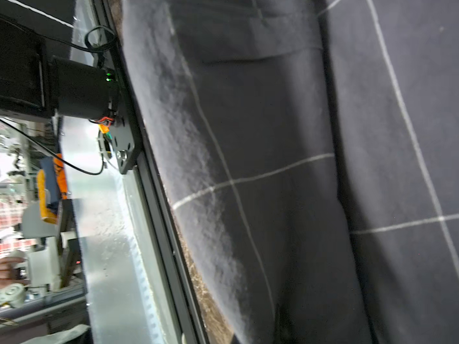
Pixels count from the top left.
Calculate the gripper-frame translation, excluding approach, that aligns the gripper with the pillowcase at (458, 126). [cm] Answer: right by 6.0 cm / up by 7.4 cm
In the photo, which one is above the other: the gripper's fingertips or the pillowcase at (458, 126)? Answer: the pillowcase at (458, 126)
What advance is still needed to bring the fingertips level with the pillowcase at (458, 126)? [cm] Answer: approximately 0.7 cm
